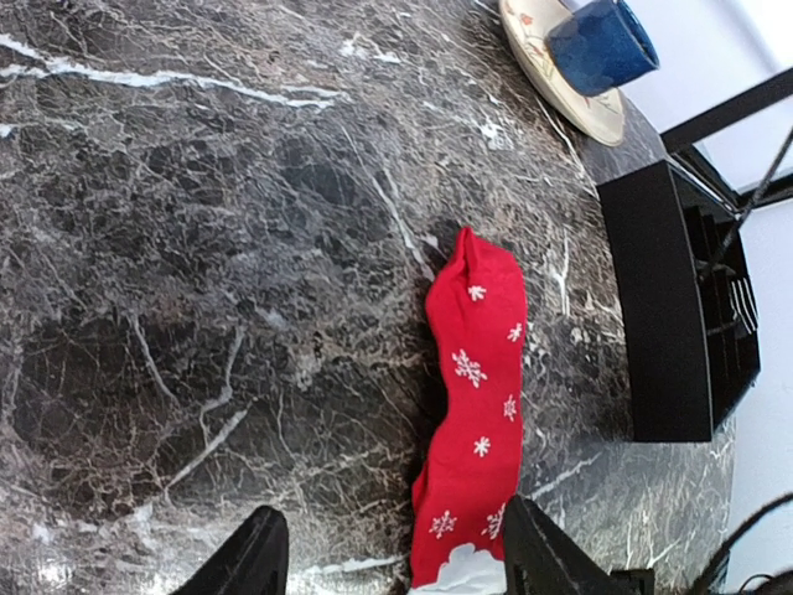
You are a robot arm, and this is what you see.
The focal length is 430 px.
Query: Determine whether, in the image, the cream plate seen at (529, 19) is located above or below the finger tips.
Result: In the image, the cream plate seen at (529, 19) is above the finger tips.
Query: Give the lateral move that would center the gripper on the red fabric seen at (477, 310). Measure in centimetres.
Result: For the red fabric seen at (477, 310): 5 centimetres right.
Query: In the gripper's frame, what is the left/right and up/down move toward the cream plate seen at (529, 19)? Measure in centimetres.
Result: The alignment correction needed for the cream plate seen at (529, 19) in the end effector's frame is 14 centimetres right and 20 centimetres up.
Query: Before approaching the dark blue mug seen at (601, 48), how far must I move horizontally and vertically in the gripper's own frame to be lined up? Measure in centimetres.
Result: The sideways and vertical offset from the gripper's axis to the dark blue mug seen at (601, 48) is 19 centimetres right and 17 centimetres up.
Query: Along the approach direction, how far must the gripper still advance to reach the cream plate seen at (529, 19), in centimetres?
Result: About 37 centimetres.
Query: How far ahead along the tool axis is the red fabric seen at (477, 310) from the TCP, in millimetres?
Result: Roughly 136 millimetres ahead of the tips.
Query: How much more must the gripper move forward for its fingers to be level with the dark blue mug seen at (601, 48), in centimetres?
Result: It's 31 centimetres.
